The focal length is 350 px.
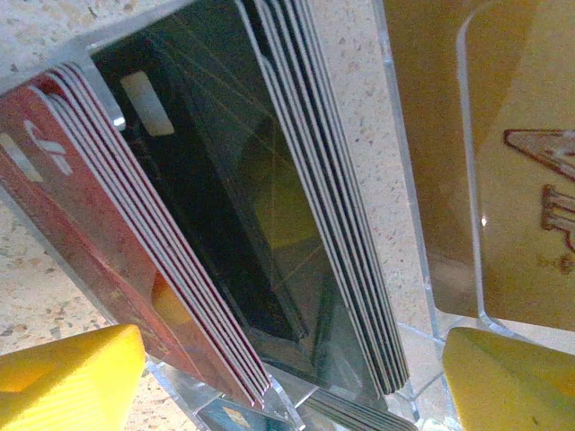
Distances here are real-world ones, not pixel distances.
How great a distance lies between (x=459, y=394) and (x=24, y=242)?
0.404 feet

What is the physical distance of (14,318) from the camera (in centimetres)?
10.2

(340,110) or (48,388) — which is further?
(340,110)

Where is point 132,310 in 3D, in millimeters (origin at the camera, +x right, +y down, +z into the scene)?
(-39, 24, 88)

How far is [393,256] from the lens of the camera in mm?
191

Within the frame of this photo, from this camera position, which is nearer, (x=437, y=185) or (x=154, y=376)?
(x=437, y=185)

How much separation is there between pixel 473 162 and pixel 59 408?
0.297 ft

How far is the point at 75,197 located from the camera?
0.218 feet

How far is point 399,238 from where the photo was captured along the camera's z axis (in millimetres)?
189

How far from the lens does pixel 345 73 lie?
0.141 meters

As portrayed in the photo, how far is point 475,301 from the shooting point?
8.6cm

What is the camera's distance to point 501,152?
0.065 m

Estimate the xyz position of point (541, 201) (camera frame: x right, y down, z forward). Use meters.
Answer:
(0.049, -0.003, 0.067)

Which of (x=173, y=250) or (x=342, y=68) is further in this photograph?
(x=342, y=68)

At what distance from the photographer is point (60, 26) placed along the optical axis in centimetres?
8.9

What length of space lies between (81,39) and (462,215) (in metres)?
0.105

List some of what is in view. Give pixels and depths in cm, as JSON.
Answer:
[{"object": "tan-gold card", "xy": [526, 135], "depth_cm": 6.2}]

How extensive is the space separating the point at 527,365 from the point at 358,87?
11.6cm
